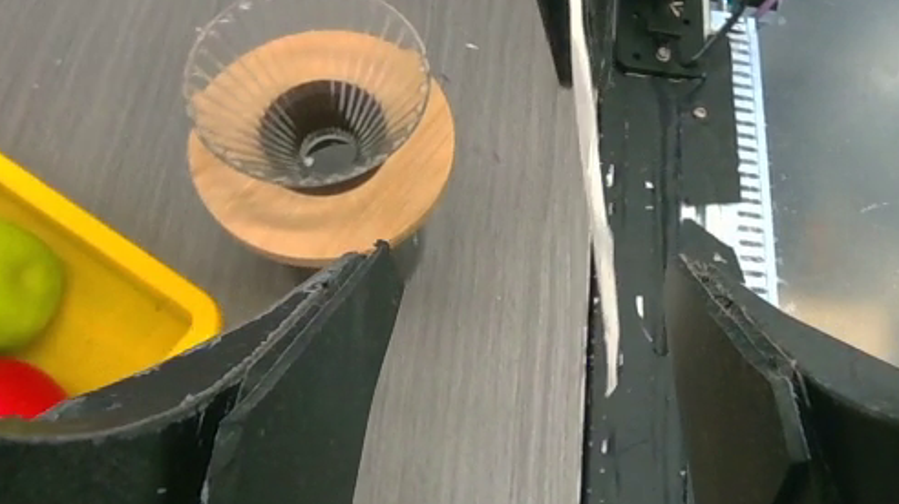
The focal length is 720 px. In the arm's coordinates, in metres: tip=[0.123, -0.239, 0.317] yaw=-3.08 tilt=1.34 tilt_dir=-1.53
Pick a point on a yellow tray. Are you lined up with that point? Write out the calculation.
Yellow tray: at (130, 313)
Going straight down, the gripper lands at: (469, 445)
Offset right in the image ≈ -0.202 m
Offset up in the image ≈ 0.070 m
Image right, in the arm's axes = (cos(yaw), sin(yaw)) = (cos(-3.08), sin(-3.08)) = (-0.998, -0.062)
Image up, in the arm's axes = (-sin(yaw), cos(yaw)) = (0.062, -0.998)
Move = offset right * image right + offset up * image up = -0.202 * (-0.998, -0.062) + 0.070 * (0.062, -0.998) = (0.206, -0.057) m
Target = tip + move = (0.123, -0.239) + (0.206, -0.057) = (0.329, -0.296) m
Length of the move = sqrt(0.206^2 + (-0.057)^2) = 0.214 m
Lined up (within 0.02 m)? 0.214 >= 0.02, so no
